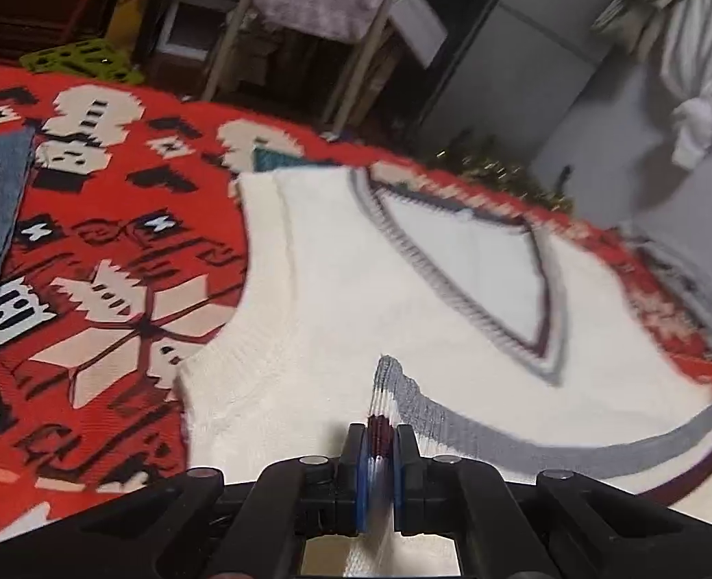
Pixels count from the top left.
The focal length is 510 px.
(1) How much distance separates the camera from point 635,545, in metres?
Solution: ~0.061 m
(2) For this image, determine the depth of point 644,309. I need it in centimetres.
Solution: ~47.0 cm
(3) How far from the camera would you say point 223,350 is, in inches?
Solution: ~8.2 in
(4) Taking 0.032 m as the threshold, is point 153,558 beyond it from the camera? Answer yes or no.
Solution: Yes
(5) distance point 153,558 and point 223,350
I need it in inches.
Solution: ~5.8 in
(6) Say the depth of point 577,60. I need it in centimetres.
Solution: ~153.8 cm
